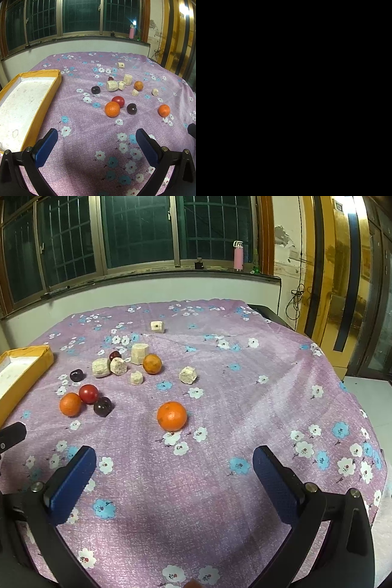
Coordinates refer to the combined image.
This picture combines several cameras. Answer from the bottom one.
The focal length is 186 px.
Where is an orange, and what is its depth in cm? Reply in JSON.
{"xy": [172, 415], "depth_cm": 20.0}
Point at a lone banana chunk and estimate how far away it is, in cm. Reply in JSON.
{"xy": [157, 326], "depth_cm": 41.0}
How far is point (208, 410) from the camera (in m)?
0.233
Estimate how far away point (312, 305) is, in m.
0.950
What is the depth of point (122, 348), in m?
0.381
